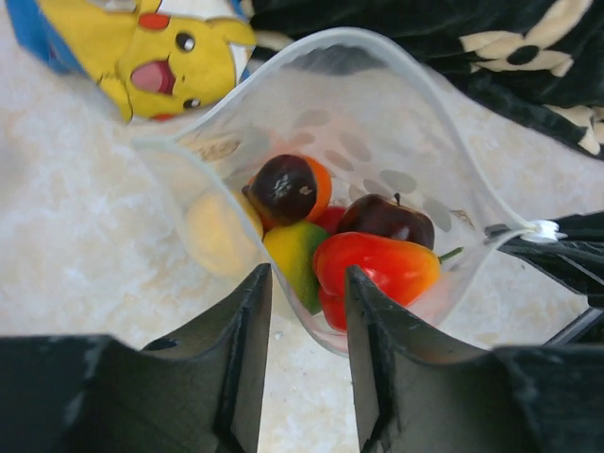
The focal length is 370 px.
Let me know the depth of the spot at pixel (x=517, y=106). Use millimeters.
509 mm

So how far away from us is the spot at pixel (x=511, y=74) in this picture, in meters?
0.484 m

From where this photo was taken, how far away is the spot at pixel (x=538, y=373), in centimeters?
3.2 cm

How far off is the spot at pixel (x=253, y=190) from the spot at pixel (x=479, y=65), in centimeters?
39.7 cm

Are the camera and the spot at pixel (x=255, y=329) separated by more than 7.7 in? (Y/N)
N

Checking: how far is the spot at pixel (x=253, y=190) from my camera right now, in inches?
10.3 in

